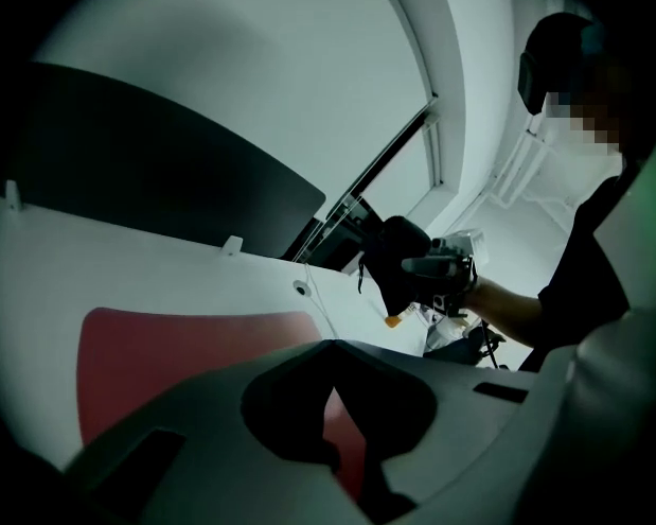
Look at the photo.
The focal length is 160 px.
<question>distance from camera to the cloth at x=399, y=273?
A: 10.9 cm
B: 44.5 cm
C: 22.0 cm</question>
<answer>C: 22.0 cm</answer>
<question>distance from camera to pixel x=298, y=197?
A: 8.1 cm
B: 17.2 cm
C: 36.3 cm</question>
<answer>C: 36.3 cm</answer>
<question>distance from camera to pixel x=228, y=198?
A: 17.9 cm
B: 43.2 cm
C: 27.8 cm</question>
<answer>C: 27.8 cm</answer>
